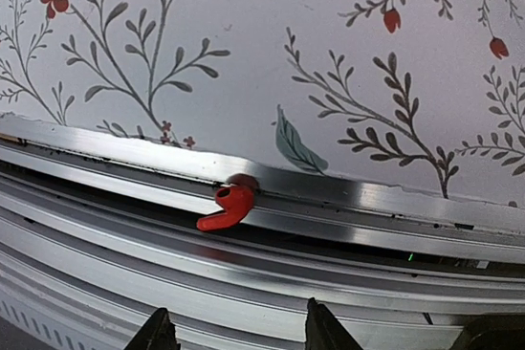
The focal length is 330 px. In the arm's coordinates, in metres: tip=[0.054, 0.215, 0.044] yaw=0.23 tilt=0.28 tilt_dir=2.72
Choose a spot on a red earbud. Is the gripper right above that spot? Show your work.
Red earbud: pixel (235, 199)
Spot straight below the gripper: (262, 245)
Error right in the picture ≈ -0.011 m
Error up in the picture ≈ 0.023 m
Picture right, in the arm's axes = (cos(yaw), sin(yaw)) = (cos(0.23), sin(0.23)) = (0.974, 0.228)
Picture up, in the arm's axes = (-sin(yaw), cos(yaw)) = (-0.228, 0.974)
Move = error right × picture right + error up × picture up = -0.011 × (0.974, 0.228) + 0.023 × (-0.228, 0.974) = (-0.016, 0.020) m
New position = tip + move = (0.054, 0.215) + (-0.016, 0.020) = (0.038, 0.235) m
Distance to move = √((-0.016)² + 0.020²) = 0.026 m
Lined up (within 0.02 m)? 0.026 ≥ 0.02, so no
